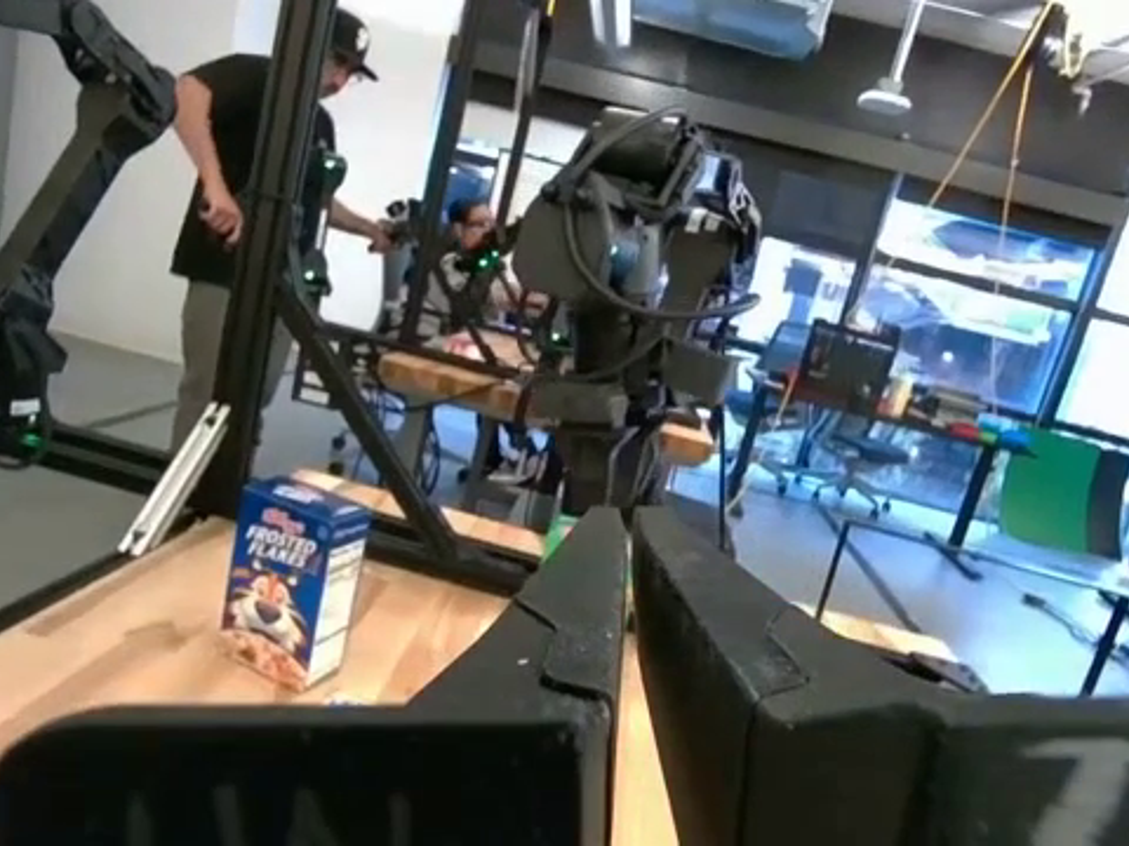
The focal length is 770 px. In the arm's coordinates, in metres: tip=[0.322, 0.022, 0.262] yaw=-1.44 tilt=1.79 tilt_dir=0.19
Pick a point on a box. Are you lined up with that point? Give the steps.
Box: at (299, 539)
Where the gripper would land if lowered vertically: below the picture
Gap right in the picture ≈ -0.146 m
Gap up in the picture ≈ 0.360 m
Picture right, in the arm's axes = (cos(yaw), sin(yaw)) = (cos(-1.44), sin(-1.44)) = (0.130, -0.991)
Picture up, in the arm's axes = (-sin(yaw), cos(yaw)) = (0.991, 0.130)
Move = gap right · picture right + gap up · picture up = -0.146 · (0.130, -0.991) + 0.360 · (0.991, 0.130) = (0.338, 0.191) m
New position = tip + move = (0.322, 0.022) + (0.338, 0.191) = (0.660, 0.213) m
Length of the move = √(0.338² + 0.191²) = 0.388 m
Lined up (within 0.02 m)? 0.388 ≥ 0.02, so no
